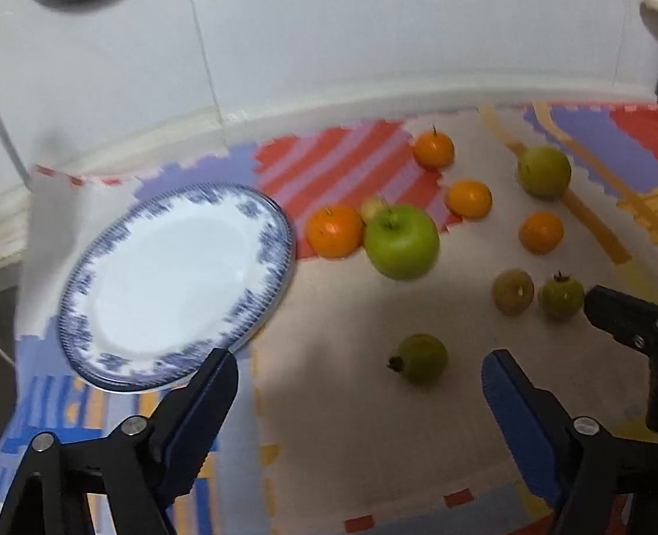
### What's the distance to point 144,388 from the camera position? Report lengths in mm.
Looks like 194 mm.

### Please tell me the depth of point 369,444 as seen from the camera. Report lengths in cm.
It's about 17.1 cm away.

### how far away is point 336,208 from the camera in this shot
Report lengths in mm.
About 254 mm.

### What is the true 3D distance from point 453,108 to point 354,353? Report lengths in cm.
Around 33.3 cm.

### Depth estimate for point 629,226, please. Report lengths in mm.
That's 244 mm.

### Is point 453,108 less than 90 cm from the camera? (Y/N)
Y.

